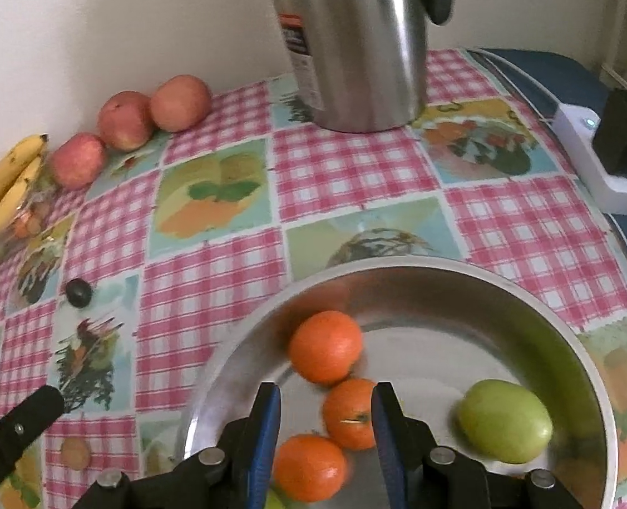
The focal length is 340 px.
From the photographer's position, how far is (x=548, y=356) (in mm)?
146

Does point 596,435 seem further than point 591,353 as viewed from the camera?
No

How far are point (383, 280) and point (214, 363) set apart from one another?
103mm

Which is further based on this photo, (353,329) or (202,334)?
(202,334)

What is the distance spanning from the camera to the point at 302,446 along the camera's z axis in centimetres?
14.3

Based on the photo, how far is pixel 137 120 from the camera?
35.2 cm

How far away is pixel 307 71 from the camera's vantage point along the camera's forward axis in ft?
0.867

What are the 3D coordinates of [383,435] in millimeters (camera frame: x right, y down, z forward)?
(20, 52, 88)

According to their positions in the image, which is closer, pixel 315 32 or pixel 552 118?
pixel 315 32

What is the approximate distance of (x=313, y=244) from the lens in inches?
9.41

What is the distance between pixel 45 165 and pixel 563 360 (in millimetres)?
588

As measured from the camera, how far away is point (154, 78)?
0.366 m

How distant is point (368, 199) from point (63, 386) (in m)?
0.301

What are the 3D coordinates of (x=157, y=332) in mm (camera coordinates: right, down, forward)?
(-116, 54, 229)

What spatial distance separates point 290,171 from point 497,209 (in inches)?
6.56

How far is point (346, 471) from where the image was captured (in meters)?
0.156

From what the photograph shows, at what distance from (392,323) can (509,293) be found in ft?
0.229

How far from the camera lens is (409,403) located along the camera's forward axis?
0.169m

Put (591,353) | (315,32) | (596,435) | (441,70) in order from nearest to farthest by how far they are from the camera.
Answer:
(596,435)
(591,353)
(315,32)
(441,70)

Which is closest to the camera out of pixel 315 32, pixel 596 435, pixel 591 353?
pixel 596 435

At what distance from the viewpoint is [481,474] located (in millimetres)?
57

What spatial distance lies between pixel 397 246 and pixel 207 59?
33.7cm

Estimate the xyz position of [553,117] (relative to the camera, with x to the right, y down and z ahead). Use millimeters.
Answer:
(244, -155, 271)
